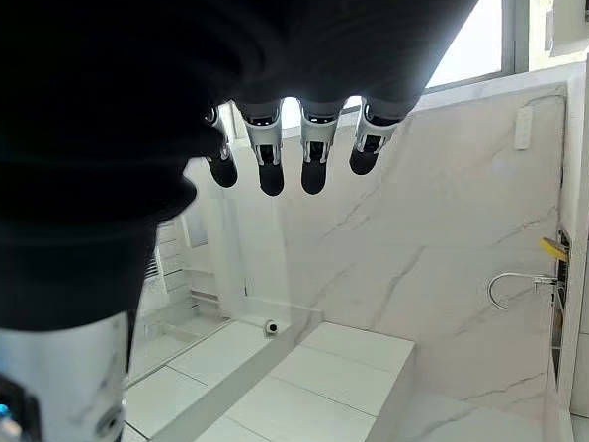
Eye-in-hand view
| pixel (124, 339) z distance from camera (cm) | 6 |
| pixel (557, 377) depth (from camera) (cm) | 133 |
| closest to lens, pixel (578, 305) or pixel (375, 124) | pixel (375, 124) |
| more distant of pixel (14, 405) / pixel (492, 159) | pixel (492, 159) |
| line length pixel (578, 305) to pixel (585, 265) (cm) | 15 |
| pixel (585, 265) depth value (cm) | 114 |
| distance between pixel (124, 339) and pixel (557, 377) (cm) | 184 |
